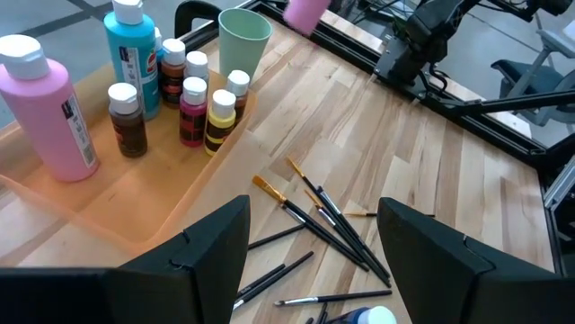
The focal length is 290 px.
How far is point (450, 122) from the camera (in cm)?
65.2
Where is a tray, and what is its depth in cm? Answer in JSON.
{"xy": [132, 199], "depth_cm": 34.2}
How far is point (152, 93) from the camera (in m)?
0.378
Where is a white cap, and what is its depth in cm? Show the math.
Position in the image: (22, 58)
Endpoints: (25, 36), (25, 79)
Span in the image = 79 − 36 = 43 px
Physical span ≈ 3.2 cm
Depth = focal length × physical span ÷ span in the image = 290 × 3.2 ÷ 43 = 21.6 cm
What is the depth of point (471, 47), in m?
2.943
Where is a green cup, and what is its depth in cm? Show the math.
Position in the image: (243, 49)
Endpoints: (219, 40), (265, 46)
Span in the image = √((265 − 219)² + (46 − 40)²) = 46 px
Physical span ≈ 7.0 cm
Depth = focal length × physical span ÷ span in the image = 290 × 7.0 ÷ 46 = 44.1 cm
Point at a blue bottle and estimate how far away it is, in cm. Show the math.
Position in the image: (128, 23)
Endpoints: (113, 63), (156, 54)
Span in the image = √((156 − 113)² + (63 − 54)²) = 44 px
Physical span ≈ 4.7 cm
Depth = focal length × physical span ÷ span in the image = 290 × 4.7 ÷ 44 = 31.0 cm
